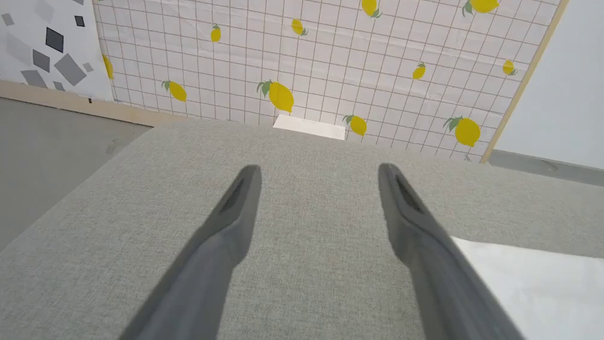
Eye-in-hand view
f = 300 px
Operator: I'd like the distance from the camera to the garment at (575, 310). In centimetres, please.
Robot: 24.1 centimetres
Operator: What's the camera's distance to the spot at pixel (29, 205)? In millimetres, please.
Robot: 750 millimetres
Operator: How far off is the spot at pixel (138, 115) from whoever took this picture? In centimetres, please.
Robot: 106.2 centimetres
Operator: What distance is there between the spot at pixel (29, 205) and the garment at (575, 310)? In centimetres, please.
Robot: 105.5 centimetres
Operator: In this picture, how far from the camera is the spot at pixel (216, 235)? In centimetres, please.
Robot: 8.5 centimetres
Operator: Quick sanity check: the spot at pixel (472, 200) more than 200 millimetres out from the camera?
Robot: yes
